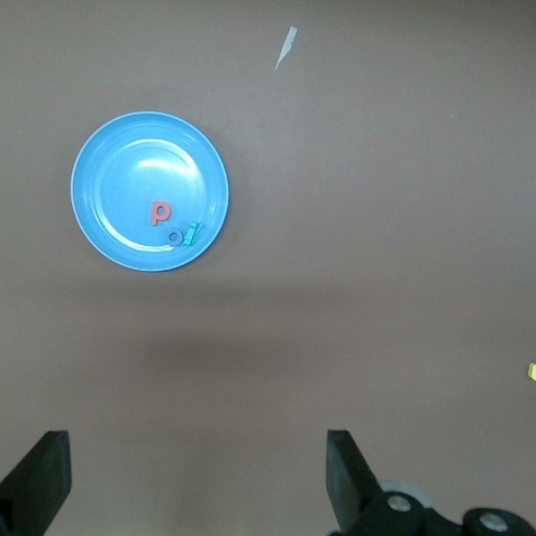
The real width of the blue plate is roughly 20cm.
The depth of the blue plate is 56cm.
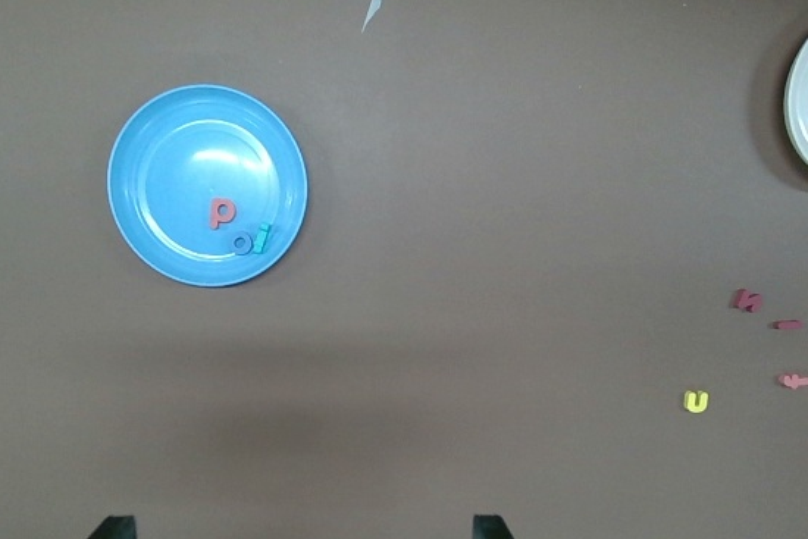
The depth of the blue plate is 59cm.
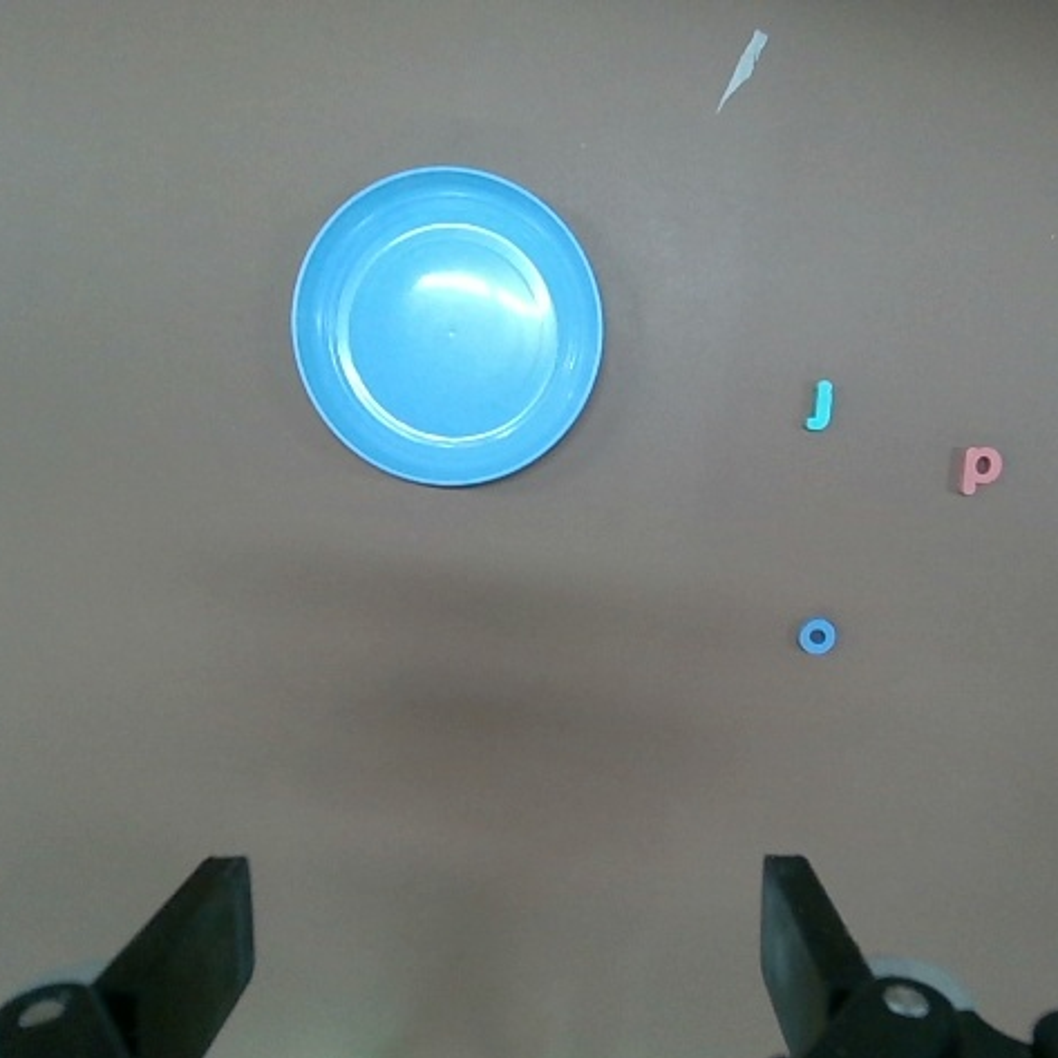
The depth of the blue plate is 56cm.
